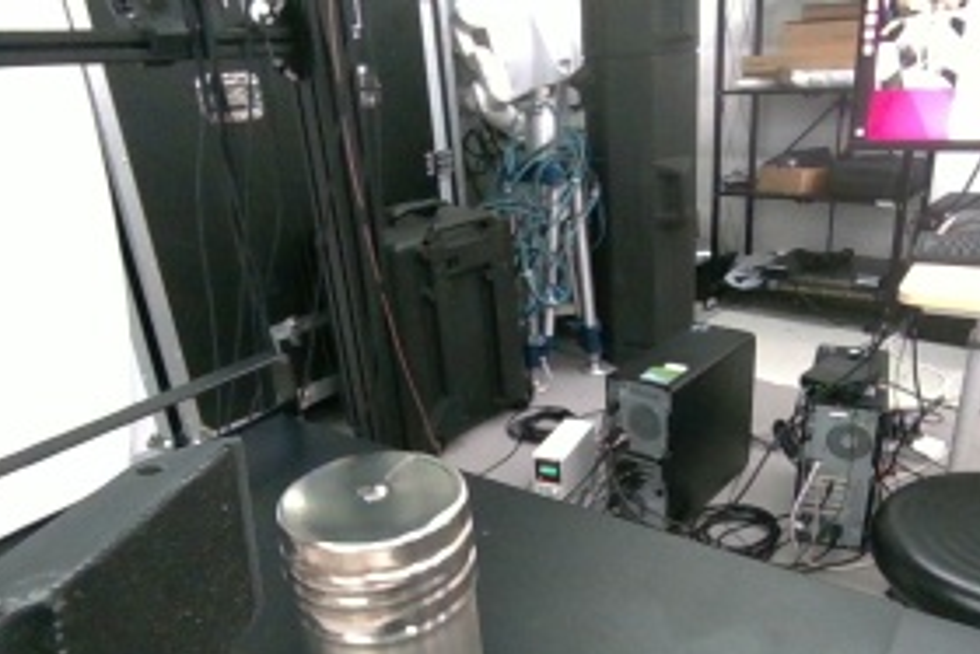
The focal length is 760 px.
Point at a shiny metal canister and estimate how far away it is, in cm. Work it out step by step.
Pixel: (376, 515)
Opposite edges: (311, 651), (476, 618)
Apparent size = sqrt((476 - 311)**2 + (651 - 618)**2) = 168 px
Real size ~ 3.5 cm
Distance = focal length * real size / apparent size = 760 * 3.5 / 168 = 15.8 cm
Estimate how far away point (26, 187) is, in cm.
146.6
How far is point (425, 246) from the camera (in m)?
1.867
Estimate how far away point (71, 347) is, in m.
1.582
